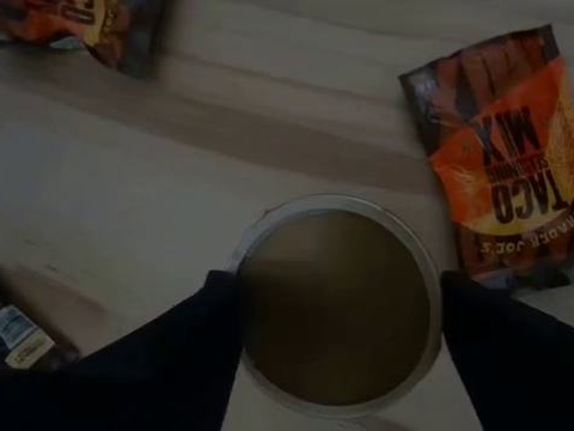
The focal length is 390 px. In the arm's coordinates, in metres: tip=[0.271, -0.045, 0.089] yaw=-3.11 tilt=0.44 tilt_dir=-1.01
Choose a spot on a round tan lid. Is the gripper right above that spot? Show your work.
Round tan lid: at (337, 298)
Spot straight below the gripper: (349, 284)
Offset right in the image ≈ 0.000 m
Offset up in the image ≈ -0.001 m
Image right, in the arm's axes = (cos(yaw), sin(yaw)) = (cos(-3.11), sin(-3.11)) = (-1.000, -0.032)
Image up, in the arm's axes = (-sin(yaw), cos(yaw)) = (0.032, -1.000)
Move = offset right * image right + offset up * image up = 0.000 * (-1.000, -0.032) + (-0.001) * (0.032, -1.000) = (0.000, 0.001) m
New position = tip + move = (0.271, -0.045) + (0.000, 0.001) = (0.271, -0.044) m
Length of the move = sqrt(0.000^2 + 0.001^2) = 0.001 m
Lined up (within 0.02 m)? 0.001 < 0.02, so yes
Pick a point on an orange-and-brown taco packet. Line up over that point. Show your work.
Orange-and-brown taco packet: at (519, 168)
Spot straight below the gripper: (349, 284)
Offset right in the image ≈ 0.068 m
Offset up in the image ≈ 0.044 m
Image right, in the arm's axes = (cos(yaw), sin(yaw)) = (cos(-3.11), sin(-3.11)) = (-1.000, -0.032)
Image up, in the arm's axes = (-sin(yaw), cos(yaw)) = (0.032, -1.000)
Move = offset right * image right + offset up * image up = 0.068 * (-1.000, -0.032) + 0.044 * (0.032, -1.000) = (-0.067, -0.046) m
New position = tip + move = (0.271, -0.045) + (-0.067, -0.046) = (0.204, -0.091) m
Length of the move = sqrt((-0.067)^2 + (-0.046)^2) = 0.081 m
Lined up before moving (within 0.02 m)? 0.081 >= 0.02, so no
